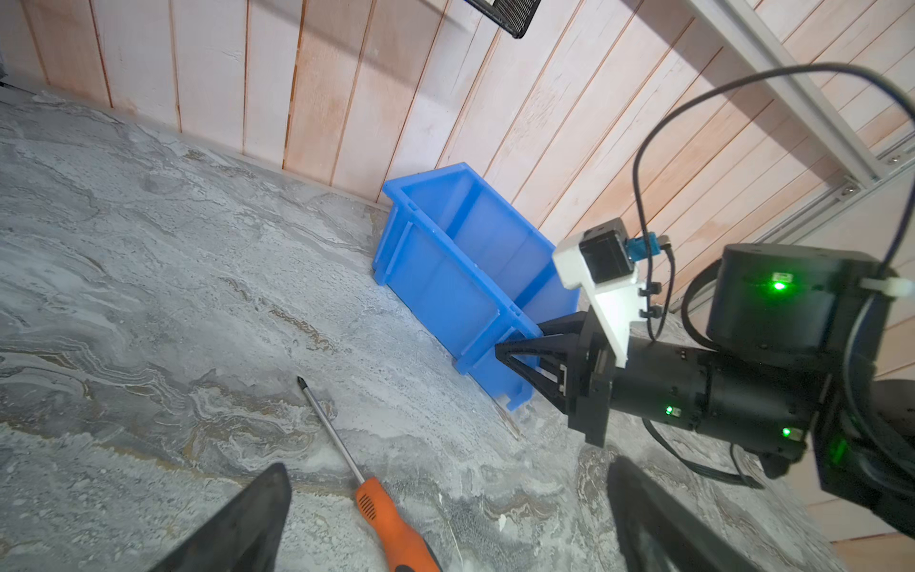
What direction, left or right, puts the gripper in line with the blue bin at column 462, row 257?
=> Right.
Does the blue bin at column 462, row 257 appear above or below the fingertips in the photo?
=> Above.
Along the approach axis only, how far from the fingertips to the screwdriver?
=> 58mm.
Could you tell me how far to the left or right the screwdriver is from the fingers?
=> Left 26mm.
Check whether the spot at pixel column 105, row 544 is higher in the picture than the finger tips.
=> No.
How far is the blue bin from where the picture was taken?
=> 305mm.
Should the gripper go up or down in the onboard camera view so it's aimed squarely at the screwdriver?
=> Down.
